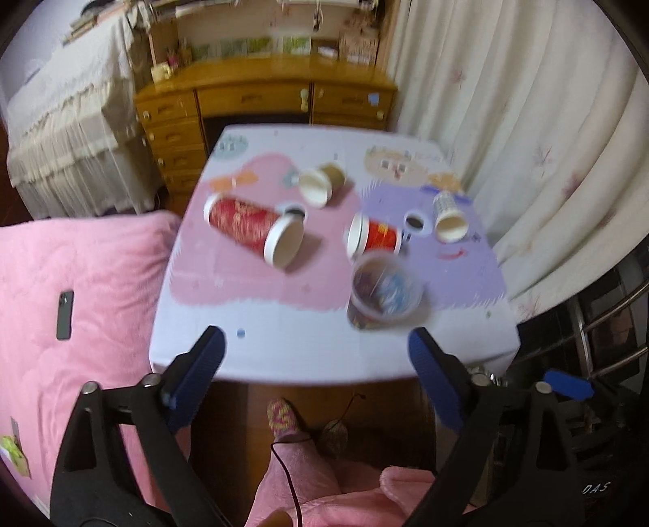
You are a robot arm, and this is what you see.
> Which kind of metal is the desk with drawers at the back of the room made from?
The desk with drawers appears to be made of wood rather than metal.
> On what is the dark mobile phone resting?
On the bed
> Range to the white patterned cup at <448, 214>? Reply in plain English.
Estimated at 45.3 cm.
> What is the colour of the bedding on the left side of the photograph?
Light pink
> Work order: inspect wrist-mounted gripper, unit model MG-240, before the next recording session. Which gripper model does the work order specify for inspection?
The work order specifies model MG-240.
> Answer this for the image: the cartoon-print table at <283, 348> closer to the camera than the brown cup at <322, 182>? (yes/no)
Yes
